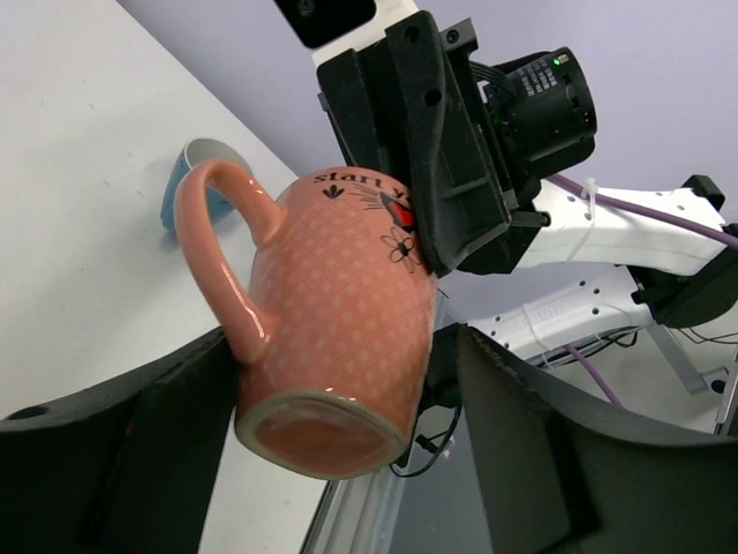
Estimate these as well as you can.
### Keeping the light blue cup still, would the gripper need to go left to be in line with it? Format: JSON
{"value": true}

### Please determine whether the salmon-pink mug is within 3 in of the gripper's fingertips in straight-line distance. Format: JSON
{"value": true}

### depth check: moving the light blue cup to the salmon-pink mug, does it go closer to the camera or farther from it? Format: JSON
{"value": "closer"}

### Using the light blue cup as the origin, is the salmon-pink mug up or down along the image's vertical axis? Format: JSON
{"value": "down"}

